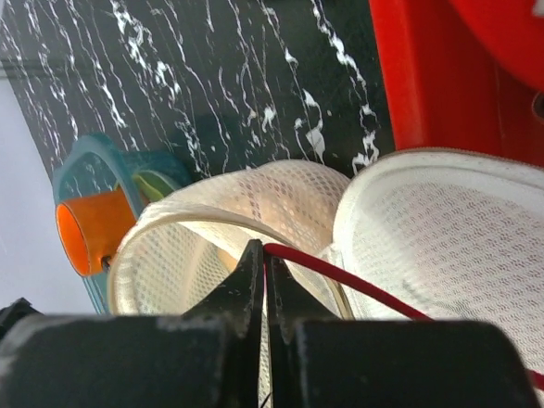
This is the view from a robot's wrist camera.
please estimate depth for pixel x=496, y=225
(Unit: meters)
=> 0.114 m
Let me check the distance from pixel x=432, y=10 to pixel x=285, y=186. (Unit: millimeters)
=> 122 mm
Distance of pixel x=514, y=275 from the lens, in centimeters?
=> 11.4 cm
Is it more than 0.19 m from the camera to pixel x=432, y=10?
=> No
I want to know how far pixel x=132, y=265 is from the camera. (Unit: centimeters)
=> 20.1 cm
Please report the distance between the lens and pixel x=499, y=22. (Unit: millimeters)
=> 125 mm
